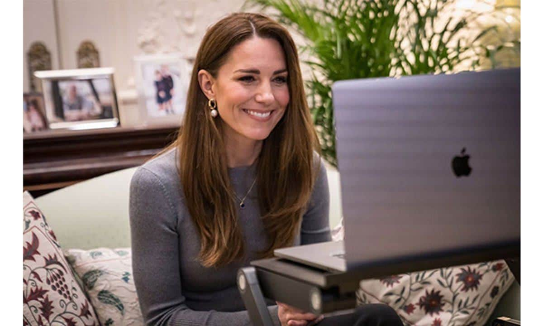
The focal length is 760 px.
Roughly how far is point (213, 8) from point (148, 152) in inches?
49.6

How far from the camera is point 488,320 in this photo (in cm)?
225

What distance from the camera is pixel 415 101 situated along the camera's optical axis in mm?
1030

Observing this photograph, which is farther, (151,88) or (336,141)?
(151,88)

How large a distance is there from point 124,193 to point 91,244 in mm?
196

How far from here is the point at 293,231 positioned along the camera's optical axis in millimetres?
1893

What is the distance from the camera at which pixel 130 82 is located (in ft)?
12.4

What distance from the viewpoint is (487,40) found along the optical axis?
148 inches

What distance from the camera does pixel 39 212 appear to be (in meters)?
2.04

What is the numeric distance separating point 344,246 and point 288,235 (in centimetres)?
80

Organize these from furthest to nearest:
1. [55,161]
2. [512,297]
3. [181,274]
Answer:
1. [55,161]
2. [512,297]
3. [181,274]

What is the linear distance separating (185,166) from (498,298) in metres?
1.03

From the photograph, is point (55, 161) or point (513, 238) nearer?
point (513, 238)

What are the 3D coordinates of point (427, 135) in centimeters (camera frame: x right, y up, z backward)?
(21, 4, -104)

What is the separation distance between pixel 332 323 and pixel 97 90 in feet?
5.83

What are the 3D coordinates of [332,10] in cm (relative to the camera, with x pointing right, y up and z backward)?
(26, 65, -323)

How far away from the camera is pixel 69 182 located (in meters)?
2.71

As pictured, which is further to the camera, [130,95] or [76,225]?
[130,95]

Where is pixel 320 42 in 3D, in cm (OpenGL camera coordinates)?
(20, 48, -306)

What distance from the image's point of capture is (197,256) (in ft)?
5.84

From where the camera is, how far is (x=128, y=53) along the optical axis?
12.3ft

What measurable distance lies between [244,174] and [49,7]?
6.92ft

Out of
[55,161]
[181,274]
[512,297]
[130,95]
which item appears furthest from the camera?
[130,95]
